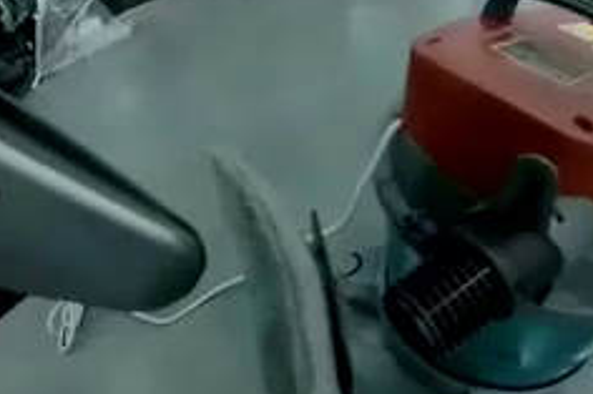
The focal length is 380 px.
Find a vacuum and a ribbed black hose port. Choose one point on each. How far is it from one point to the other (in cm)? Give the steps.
Vacuum: at (531, 181), depth ≈ 17.3 cm
Ribbed black hose port: at (453, 292), depth ≈ 17.8 cm
Gap in the image plane ≈ 6.8 cm
Depth gap = 17.8 - 17.3 = 0.5 cm
Total distance = sqrt(gap in the image plane^2 + depth gap^2) = sqrt(6.8^2 + 0.5^2) = 6.8 cm
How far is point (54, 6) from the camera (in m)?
1.345
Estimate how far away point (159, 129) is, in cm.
105.4
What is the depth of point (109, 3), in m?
1.839
